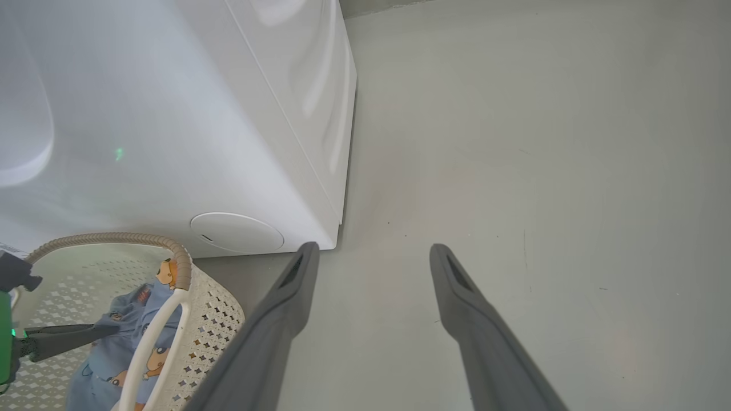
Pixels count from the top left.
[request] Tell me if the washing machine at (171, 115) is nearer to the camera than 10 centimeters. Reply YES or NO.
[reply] NO
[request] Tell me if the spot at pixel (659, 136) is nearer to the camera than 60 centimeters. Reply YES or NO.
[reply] YES
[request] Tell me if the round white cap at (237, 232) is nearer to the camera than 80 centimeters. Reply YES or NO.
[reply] YES
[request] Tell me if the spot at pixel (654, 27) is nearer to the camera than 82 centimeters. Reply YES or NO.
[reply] YES
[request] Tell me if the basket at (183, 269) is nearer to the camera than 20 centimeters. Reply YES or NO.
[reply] NO
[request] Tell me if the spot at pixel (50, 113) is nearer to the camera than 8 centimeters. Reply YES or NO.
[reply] NO
